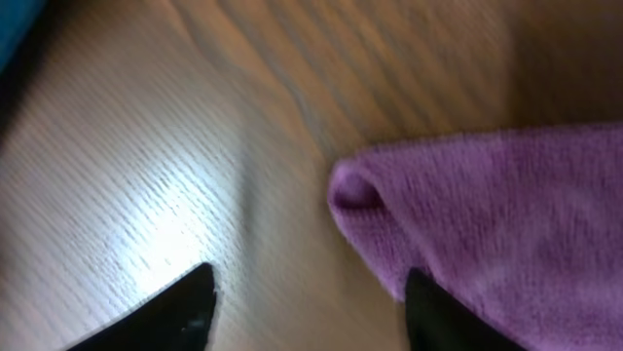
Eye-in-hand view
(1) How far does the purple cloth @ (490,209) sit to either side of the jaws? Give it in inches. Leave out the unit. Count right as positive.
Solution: 3.1
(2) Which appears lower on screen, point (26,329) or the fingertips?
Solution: point (26,329)
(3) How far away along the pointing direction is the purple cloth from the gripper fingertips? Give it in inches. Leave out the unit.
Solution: 1.8
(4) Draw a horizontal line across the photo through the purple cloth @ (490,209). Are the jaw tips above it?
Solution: no
